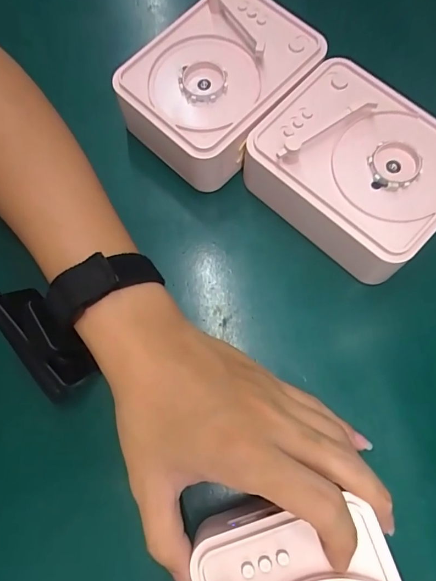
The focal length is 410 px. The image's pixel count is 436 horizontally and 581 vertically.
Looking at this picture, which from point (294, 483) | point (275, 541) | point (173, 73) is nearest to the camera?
point (294, 483)

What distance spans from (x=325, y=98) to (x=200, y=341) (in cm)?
17.8

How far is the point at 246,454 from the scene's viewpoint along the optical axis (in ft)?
0.620

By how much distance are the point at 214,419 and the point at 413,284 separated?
16.7cm

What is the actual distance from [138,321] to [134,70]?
18.1 cm

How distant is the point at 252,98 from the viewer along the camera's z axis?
0.269 metres

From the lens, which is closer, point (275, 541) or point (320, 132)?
point (275, 541)

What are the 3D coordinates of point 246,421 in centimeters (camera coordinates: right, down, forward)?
(1.4, 6.5, 20.0)

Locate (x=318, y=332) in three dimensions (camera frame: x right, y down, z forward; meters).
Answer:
(0.067, 0.029, 0.275)

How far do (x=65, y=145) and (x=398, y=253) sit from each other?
215 mm

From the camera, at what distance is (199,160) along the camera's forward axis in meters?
0.265

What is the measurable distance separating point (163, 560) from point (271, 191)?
0.747ft

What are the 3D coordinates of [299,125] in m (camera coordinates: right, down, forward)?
(0.052, -0.106, 0.268)

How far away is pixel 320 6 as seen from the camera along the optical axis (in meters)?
0.501

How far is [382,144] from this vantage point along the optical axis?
0.257 metres

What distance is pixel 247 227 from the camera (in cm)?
29.9

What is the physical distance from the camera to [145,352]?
0.219 m

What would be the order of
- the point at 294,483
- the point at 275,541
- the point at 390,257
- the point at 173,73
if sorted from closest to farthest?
the point at 294,483 < the point at 275,541 < the point at 390,257 < the point at 173,73

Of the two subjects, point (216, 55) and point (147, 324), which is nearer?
point (147, 324)

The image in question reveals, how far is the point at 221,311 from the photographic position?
0.906ft

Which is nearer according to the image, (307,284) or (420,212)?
(420,212)

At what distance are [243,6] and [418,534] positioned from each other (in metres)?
0.364

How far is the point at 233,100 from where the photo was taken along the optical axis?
0.272 metres
